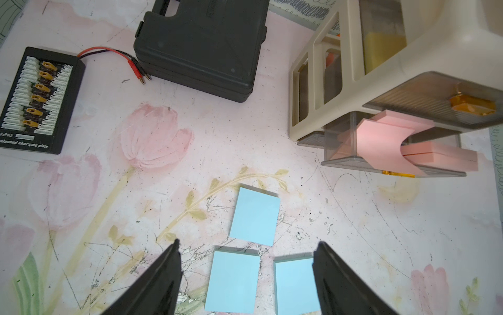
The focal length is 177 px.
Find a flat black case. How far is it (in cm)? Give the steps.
Pixel: (201, 46)
Edge pixels: (139, 23), (259, 52)
Size in the image = sqrt((259 - 139)^2 + (52 - 23)^2) = 123 px
Real size: about 18.8 cm
Distance from the camera = focal length * real size / size in the image = 177 * 18.8 / 123 = 27.1 cm
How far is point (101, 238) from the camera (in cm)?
25.4
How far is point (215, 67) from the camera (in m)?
0.274
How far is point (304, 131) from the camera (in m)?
0.295
